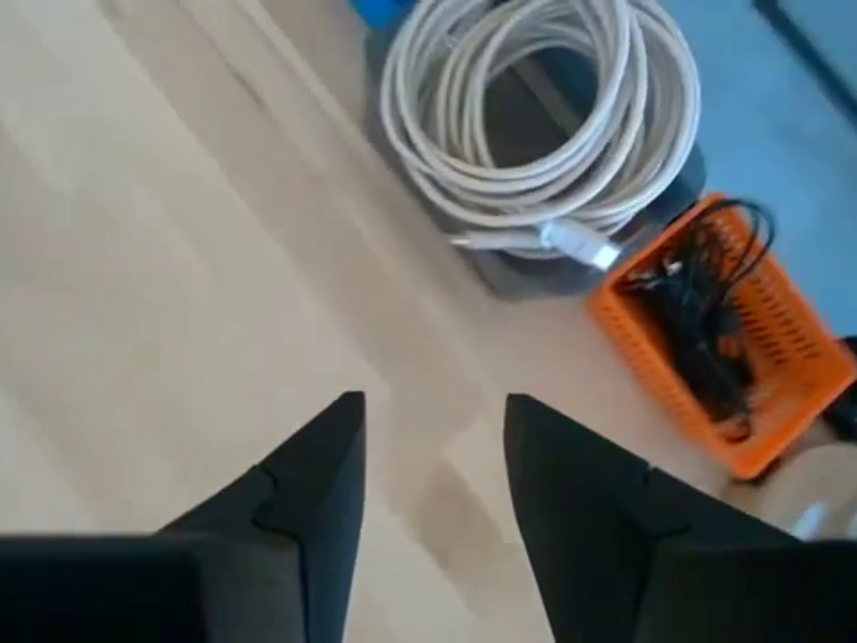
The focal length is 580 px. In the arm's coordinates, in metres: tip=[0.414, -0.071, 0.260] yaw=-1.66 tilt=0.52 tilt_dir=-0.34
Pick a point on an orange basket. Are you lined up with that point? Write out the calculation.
Orange basket: at (804, 365)
Where the gripper would land: (344, 408)
Error right in the image ≈ 0.314 m
Error up in the image ≈ 0.028 m
Image right, in the arm's axes = (cos(yaw), sin(yaw)) = (cos(-1.66), sin(-1.66)) = (-0.089, -0.996)
Image up, in the arm's axes = (-sin(yaw), cos(yaw)) = (0.996, -0.089)
Move = error right × image right + error up × image up = 0.314 × (-0.089, -0.996) + 0.028 × (0.996, -0.089) = (0.000, -0.315) m
Goal = tip + move = (0.414, -0.071) + (0.000, -0.315) = (0.414, -0.386) m
Distance to move = √(0.000² + (-0.315)²) = 0.315 m
Lined up (within 0.02 m)? 0.315 ≥ 0.02, so no
